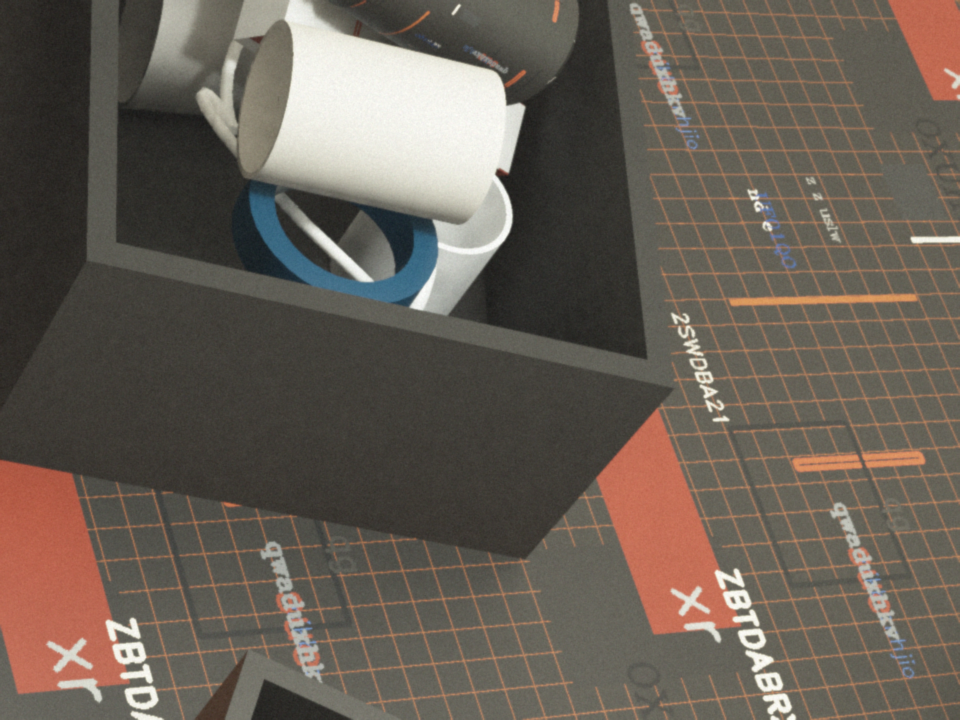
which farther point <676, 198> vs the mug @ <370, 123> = Point <676, 198>.
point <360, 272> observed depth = 1.51 meters.
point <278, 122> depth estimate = 1.50 meters.
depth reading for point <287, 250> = 1.46 meters.
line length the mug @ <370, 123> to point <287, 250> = 0.08 meters.
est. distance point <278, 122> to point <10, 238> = 0.15 meters.
